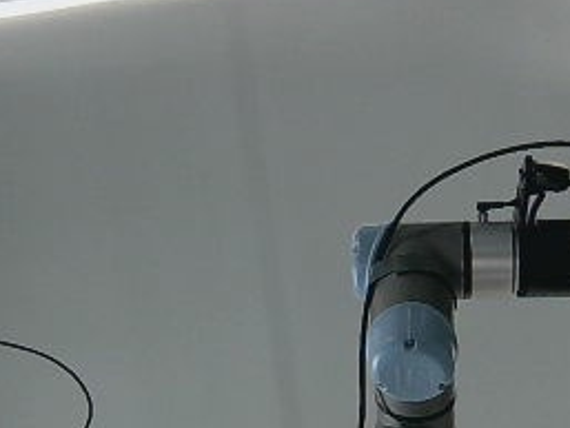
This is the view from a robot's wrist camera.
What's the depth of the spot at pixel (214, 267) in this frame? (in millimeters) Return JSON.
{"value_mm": 2452}
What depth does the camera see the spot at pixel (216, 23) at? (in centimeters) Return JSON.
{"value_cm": 247.5}
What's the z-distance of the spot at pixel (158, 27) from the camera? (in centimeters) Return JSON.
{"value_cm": 248.0}
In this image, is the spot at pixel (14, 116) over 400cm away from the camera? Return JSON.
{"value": false}
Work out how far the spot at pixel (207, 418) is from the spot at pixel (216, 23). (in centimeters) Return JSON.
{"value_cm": 93.6}
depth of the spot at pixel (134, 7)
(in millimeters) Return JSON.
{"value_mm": 2483}
